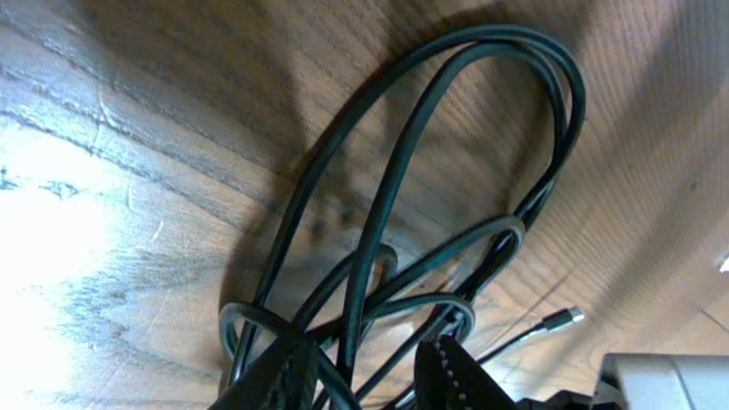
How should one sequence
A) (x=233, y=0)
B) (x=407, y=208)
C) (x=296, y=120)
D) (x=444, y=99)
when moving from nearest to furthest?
(x=233, y=0) → (x=296, y=120) → (x=444, y=99) → (x=407, y=208)

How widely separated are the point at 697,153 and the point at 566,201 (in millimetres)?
126

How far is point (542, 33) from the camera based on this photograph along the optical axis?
0.124 m

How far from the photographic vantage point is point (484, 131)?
145mm

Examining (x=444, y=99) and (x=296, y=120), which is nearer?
(x=296, y=120)

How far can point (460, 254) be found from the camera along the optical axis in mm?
190

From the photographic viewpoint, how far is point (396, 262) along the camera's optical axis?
0.164 m

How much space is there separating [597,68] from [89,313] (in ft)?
0.608

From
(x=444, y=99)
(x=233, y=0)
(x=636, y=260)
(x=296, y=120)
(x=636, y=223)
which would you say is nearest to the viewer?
(x=233, y=0)

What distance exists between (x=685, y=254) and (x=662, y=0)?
38.7 cm

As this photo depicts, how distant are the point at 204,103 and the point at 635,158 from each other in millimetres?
222

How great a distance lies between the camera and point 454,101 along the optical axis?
0.128 metres

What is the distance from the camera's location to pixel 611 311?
0.426m

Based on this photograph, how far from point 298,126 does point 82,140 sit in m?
0.047

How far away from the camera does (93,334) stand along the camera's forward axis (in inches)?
4.54

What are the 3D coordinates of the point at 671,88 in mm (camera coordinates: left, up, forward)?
(-143, 54, 191)

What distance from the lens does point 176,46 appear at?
3.22 inches

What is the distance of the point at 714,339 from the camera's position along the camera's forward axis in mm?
786

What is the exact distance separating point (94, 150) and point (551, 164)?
0.162 metres

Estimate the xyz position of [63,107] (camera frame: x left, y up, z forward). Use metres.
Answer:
(0.058, 0.019, 0.079)

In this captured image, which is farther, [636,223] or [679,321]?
[679,321]

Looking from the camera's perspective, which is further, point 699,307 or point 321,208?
point 699,307

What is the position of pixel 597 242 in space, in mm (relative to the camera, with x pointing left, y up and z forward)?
(-155, -25, 273)
